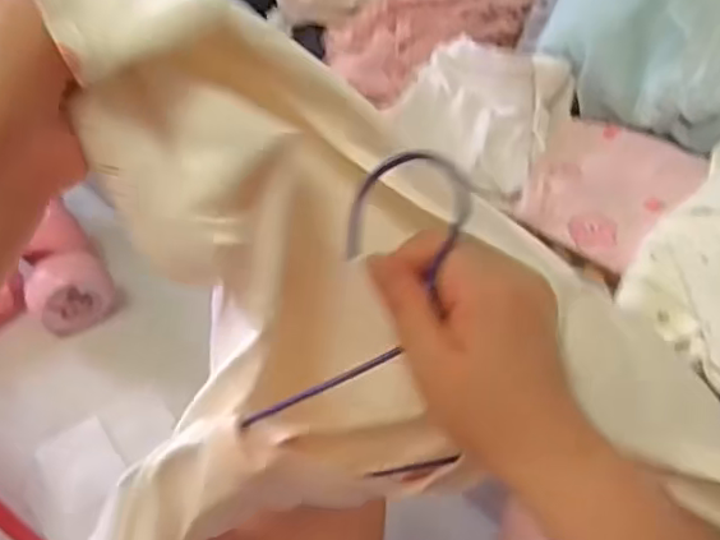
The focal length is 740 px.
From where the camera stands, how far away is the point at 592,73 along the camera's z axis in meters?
0.693

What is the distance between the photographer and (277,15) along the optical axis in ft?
2.658

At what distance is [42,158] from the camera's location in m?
0.283

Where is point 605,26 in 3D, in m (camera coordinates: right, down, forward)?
(0.215, -0.211, 0.678)

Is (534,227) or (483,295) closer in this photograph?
(483,295)

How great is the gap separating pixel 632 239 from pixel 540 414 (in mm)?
369

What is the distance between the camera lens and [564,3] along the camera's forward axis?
72.1cm

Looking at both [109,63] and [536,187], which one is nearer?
[109,63]

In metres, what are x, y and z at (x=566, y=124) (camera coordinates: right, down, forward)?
(0.191, -0.133, 0.708)

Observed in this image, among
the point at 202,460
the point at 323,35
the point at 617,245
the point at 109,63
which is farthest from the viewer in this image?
the point at 323,35

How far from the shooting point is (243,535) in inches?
15.91

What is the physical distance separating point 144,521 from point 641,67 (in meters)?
0.570

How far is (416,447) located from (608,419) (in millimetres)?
97

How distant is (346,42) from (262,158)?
49.8 cm

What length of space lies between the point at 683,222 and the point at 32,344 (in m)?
0.836

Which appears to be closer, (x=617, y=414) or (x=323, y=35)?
(x=617, y=414)

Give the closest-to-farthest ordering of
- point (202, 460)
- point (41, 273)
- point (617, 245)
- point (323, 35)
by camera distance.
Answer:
point (202, 460)
point (617, 245)
point (323, 35)
point (41, 273)

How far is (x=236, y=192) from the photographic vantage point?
12.24 inches

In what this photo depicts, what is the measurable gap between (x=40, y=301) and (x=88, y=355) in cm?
10.5

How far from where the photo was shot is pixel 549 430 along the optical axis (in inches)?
11.46

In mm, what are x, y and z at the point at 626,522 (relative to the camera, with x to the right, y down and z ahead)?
(113, 108, 311)

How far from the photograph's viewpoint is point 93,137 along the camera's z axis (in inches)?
11.80

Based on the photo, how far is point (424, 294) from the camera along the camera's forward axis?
0.307m
